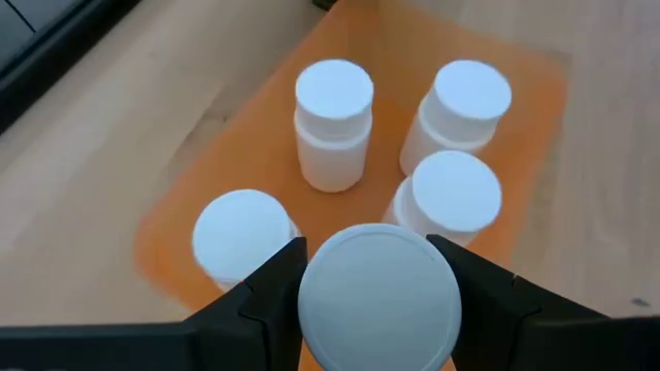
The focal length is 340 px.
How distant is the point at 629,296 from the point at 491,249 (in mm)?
78

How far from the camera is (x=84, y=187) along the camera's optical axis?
209 mm

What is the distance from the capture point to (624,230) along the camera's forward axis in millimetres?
203

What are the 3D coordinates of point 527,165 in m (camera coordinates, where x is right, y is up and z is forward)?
(0.130, 0.016, 0.222)

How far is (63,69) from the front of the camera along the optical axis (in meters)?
0.247

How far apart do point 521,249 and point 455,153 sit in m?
0.098

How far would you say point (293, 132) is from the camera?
0.747 ft

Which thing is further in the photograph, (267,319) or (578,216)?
(578,216)

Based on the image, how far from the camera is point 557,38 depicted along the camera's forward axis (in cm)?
27.3

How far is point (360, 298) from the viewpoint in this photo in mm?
73

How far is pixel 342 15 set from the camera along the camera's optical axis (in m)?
0.199

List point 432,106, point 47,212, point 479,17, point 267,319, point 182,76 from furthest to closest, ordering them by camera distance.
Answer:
point 479,17 > point 182,76 > point 47,212 > point 432,106 > point 267,319

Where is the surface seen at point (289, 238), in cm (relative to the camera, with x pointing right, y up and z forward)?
(-1.6, -1.8, 12.3)

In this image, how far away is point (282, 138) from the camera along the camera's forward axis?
8.90 inches

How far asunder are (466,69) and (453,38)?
0.133m

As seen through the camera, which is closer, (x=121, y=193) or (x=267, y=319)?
(x=267, y=319)

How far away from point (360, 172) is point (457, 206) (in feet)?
0.270

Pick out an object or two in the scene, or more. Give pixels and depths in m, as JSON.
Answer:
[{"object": "cap", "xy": [381, 294], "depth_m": 0.073}, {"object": "bottle", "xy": [242, 237], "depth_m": 0.123}]
